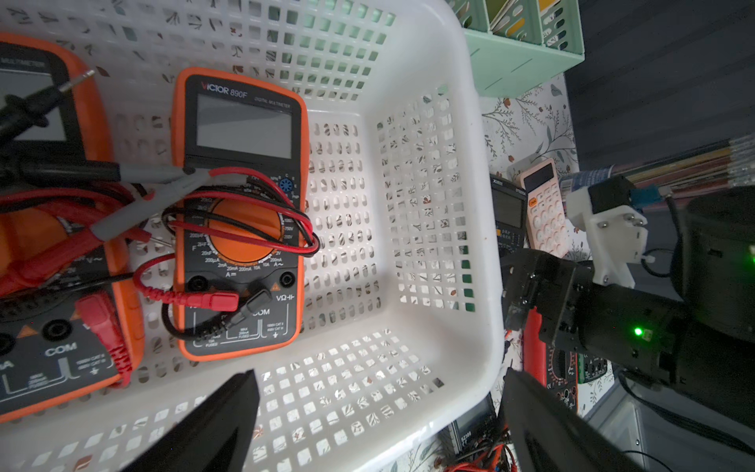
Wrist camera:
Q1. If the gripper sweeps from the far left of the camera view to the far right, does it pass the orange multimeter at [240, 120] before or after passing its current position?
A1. Before.

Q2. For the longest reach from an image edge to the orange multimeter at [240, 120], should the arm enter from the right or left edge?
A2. Right.

